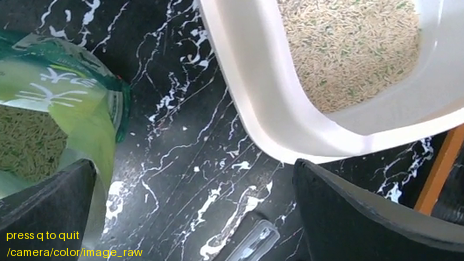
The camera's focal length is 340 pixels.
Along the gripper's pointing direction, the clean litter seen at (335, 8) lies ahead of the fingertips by 25.7 cm.
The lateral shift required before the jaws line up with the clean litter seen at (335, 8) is 15.3 cm right.
